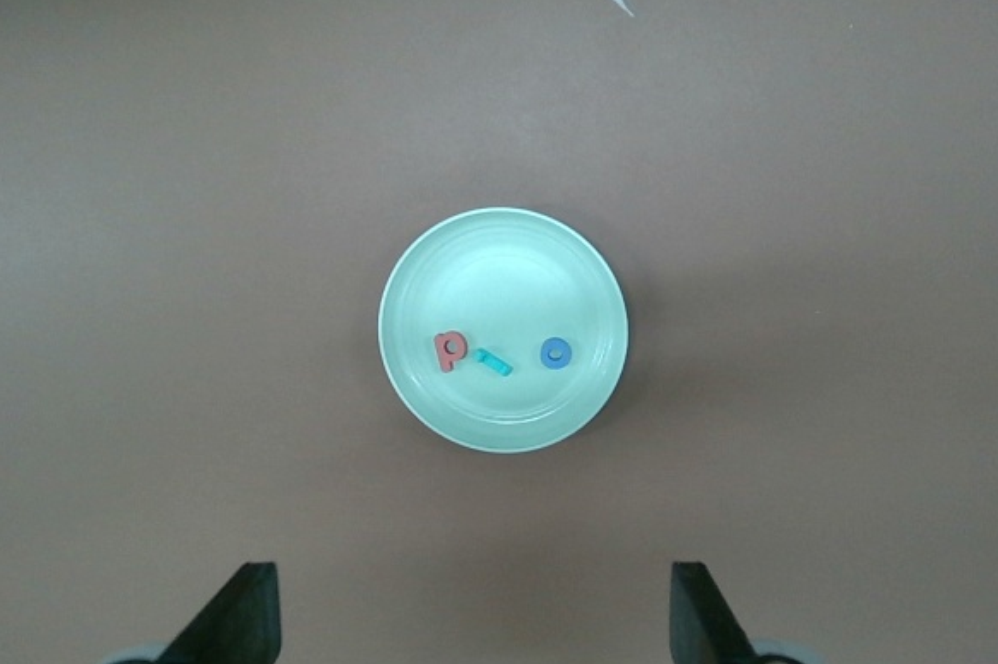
To line the gripper up with the green plate @ (x=504, y=276) in its own frame, it must move 6.9 centimetres up.
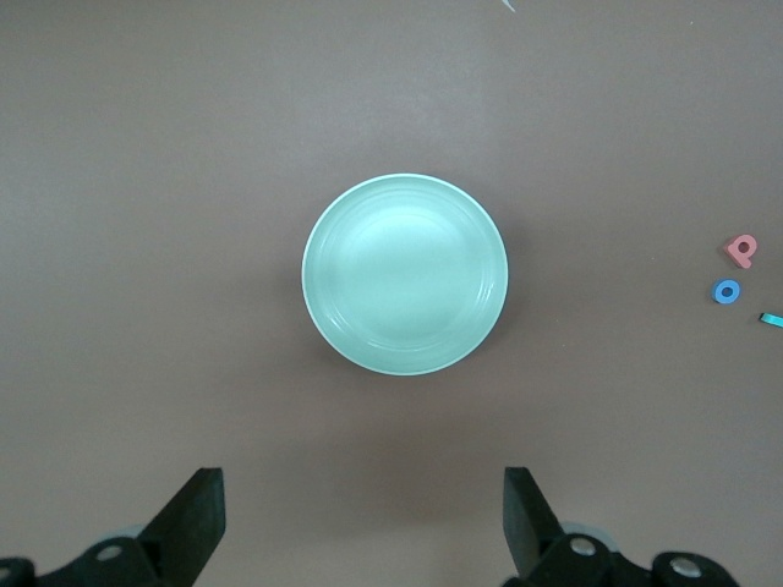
To line the gripper up with the green plate @ (x=406, y=265) in its own frame, it must move 6.7 centimetres up.
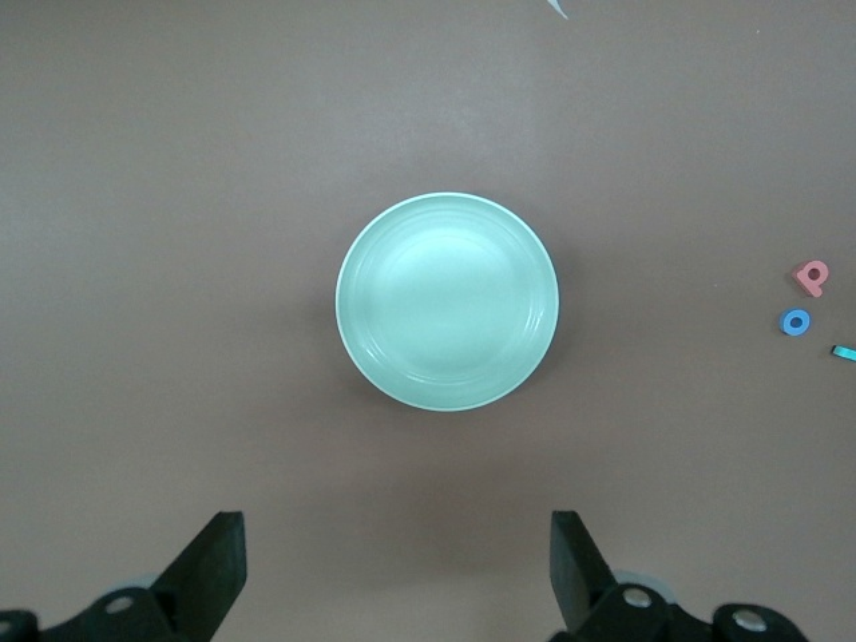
To line the gripper up with the green plate @ (x=447, y=290) in its own frame, it must move 6.7 centimetres up.
